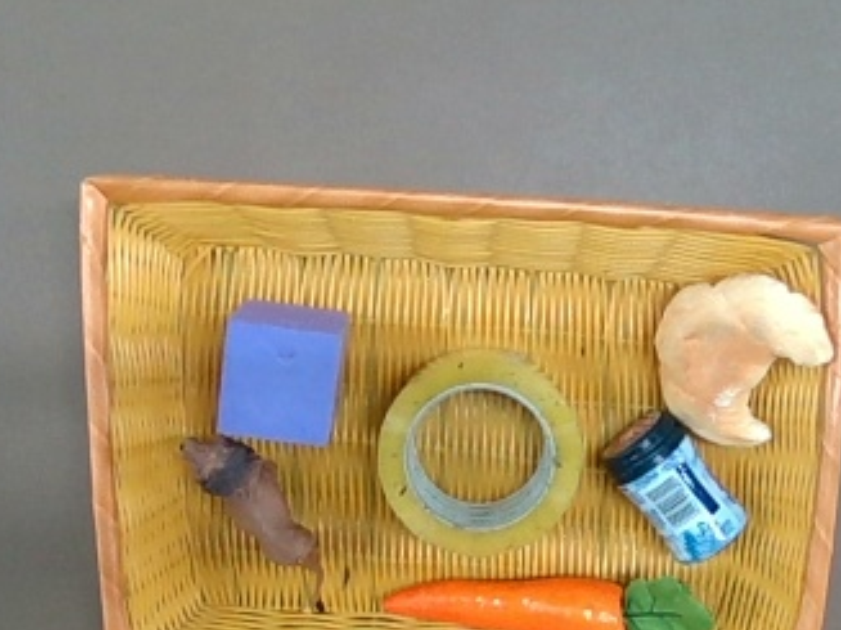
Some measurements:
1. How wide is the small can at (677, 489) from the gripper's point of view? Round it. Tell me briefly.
The width across the small can at (677, 489) works out to 4 cm.
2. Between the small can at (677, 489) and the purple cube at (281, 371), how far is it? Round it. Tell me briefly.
The purple cube at (281, 371) and the small can at (677, 489) are 22 cm apart.
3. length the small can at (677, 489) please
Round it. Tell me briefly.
Measured end to end, the small can at (677, 489) is approximately 8 cm.
